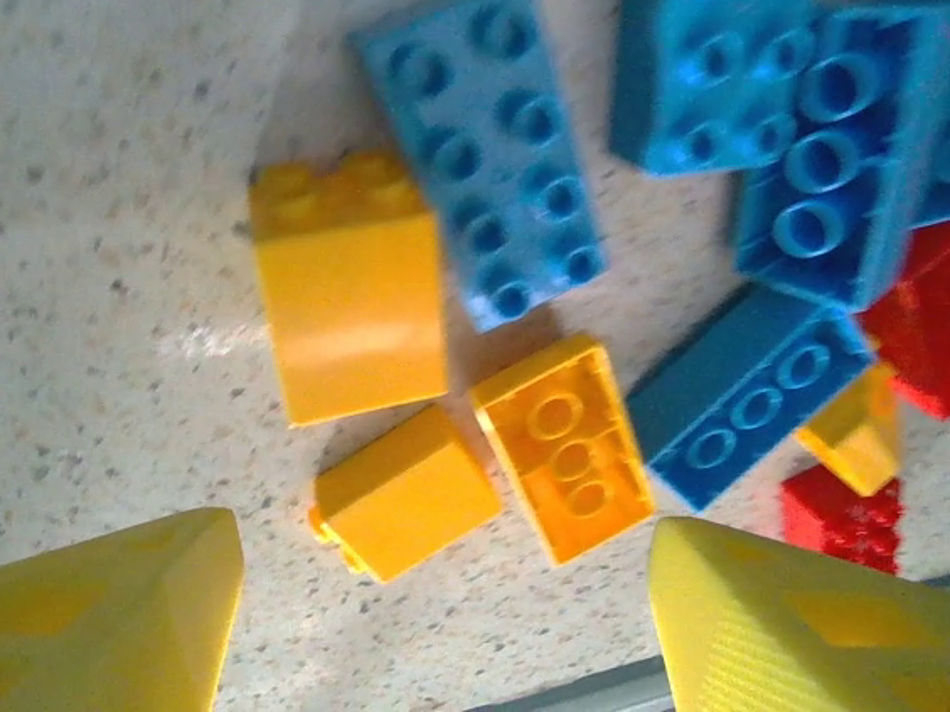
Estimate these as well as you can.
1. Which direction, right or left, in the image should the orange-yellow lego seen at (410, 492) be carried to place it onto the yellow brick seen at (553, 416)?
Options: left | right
right
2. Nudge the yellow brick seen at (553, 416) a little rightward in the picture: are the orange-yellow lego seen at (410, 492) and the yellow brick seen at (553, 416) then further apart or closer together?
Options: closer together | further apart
further apart
